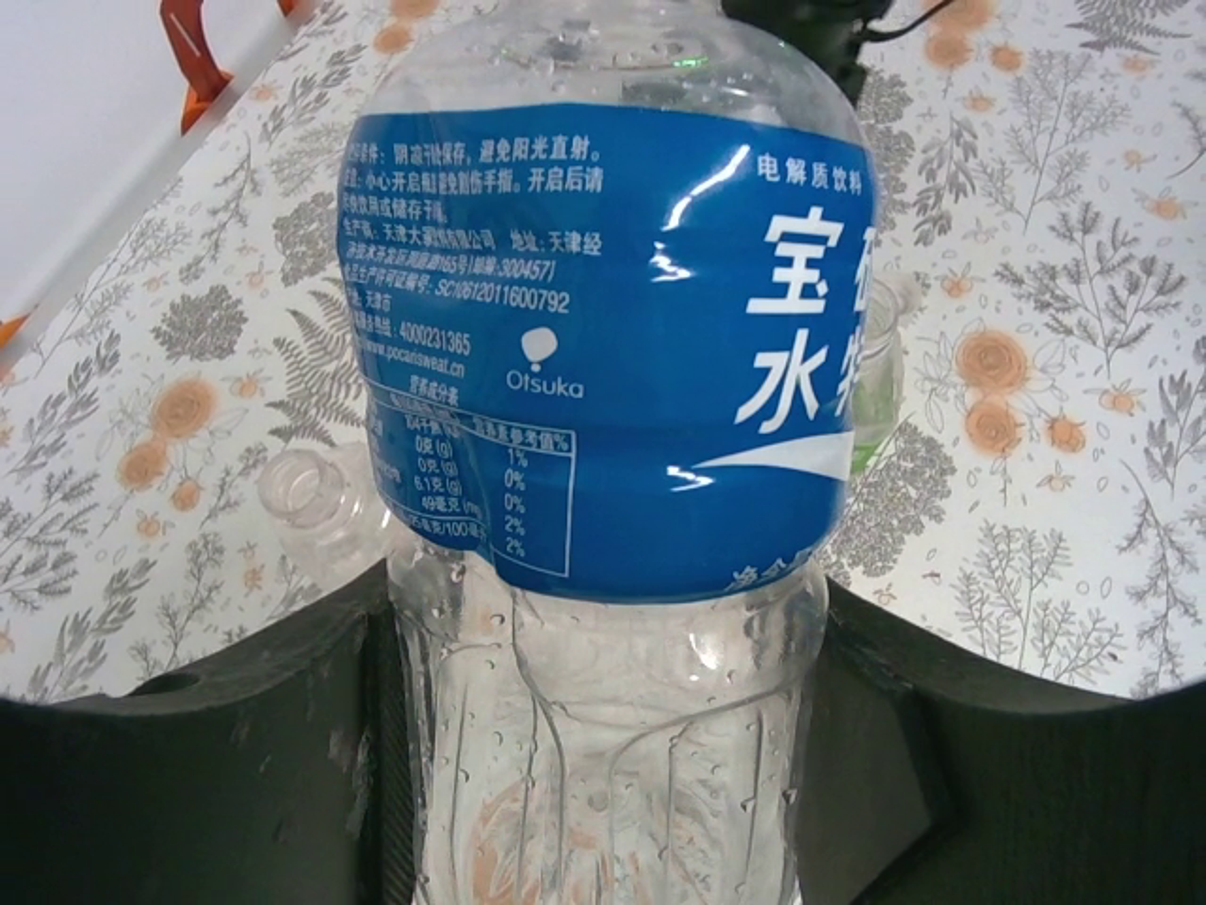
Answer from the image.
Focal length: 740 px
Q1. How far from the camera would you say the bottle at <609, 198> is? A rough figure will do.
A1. Approximately 6 centimetres

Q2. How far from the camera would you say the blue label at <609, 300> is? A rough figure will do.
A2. Approximately 6 centimetres

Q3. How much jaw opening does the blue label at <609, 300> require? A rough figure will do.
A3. Approximately 6 centimetres

